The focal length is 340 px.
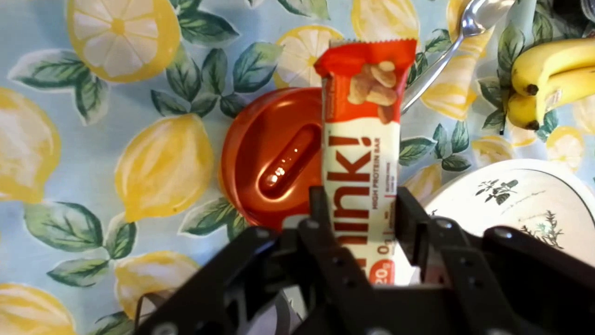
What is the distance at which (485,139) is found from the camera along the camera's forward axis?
0.381 m

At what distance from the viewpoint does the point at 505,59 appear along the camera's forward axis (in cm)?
37.0

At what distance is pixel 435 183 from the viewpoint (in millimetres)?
361

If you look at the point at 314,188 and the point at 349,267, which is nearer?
the point at 349,267

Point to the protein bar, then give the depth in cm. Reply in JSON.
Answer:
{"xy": [363, 156], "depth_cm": 15.2}

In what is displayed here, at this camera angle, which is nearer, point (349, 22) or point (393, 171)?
point (393, 171)

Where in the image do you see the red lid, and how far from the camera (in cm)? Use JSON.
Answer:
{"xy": [264, 154], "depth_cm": 28.9}

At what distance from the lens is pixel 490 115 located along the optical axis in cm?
37.6

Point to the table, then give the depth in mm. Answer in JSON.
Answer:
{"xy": [88, 154], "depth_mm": 253}

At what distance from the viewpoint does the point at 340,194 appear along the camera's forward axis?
153mm

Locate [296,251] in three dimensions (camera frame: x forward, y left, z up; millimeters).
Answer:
(119, 1, -29)

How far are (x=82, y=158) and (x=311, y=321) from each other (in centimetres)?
23.8

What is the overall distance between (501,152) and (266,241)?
370 millimetres

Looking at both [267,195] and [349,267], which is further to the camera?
[267,195]

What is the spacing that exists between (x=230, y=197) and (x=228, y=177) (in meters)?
0.020

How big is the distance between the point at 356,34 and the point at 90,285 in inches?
12.10

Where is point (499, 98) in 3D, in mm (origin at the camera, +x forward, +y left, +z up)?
(375, -220, 77)

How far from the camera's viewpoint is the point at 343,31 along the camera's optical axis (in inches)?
12.18

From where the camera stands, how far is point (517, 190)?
14.48 inches

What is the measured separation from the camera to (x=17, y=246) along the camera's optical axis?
9.66 inches
